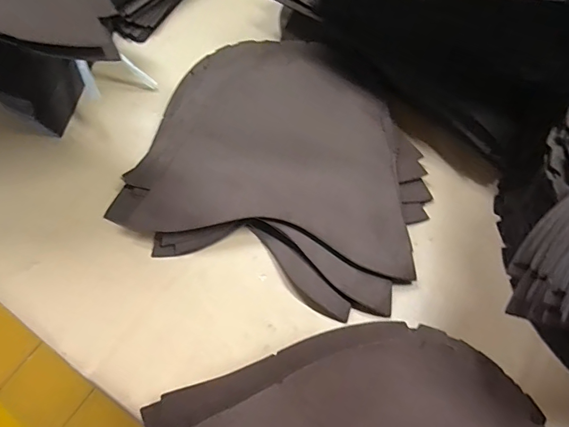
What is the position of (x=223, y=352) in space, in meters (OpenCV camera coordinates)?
(-0.051, 0.117, 0.350)

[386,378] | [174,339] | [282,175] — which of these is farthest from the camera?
[282,175]

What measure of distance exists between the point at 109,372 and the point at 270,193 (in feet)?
0.67

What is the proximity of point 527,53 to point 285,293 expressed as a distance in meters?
0.31

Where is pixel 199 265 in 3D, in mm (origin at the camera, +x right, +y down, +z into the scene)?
(-79, 49, 391)

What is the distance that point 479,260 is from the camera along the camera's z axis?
0.39 m

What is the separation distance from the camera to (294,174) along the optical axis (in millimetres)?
392

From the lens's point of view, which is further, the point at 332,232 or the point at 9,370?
the point at 9,370

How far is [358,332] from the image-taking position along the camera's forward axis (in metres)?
0.32

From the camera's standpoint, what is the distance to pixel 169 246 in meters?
0.39

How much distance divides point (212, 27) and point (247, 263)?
313mm

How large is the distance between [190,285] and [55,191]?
0.18 m

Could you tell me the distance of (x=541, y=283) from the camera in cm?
26.2

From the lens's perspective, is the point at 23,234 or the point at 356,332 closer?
the point at 356,332

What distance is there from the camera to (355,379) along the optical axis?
0.968 feet

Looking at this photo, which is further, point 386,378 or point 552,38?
point 552,38

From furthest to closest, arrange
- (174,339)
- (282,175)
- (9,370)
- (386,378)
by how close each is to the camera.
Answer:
1. (9,370)
2. (282,175)
3. (174,339)
4. (386,378)

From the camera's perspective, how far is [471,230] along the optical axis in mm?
401

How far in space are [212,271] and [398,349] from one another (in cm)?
17.8

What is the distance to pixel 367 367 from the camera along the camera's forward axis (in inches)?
11.76

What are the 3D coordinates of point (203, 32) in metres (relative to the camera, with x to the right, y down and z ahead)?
(-0.101, -0.226, 0.520)

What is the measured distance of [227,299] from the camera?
1.227 feet

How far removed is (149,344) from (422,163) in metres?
0.31
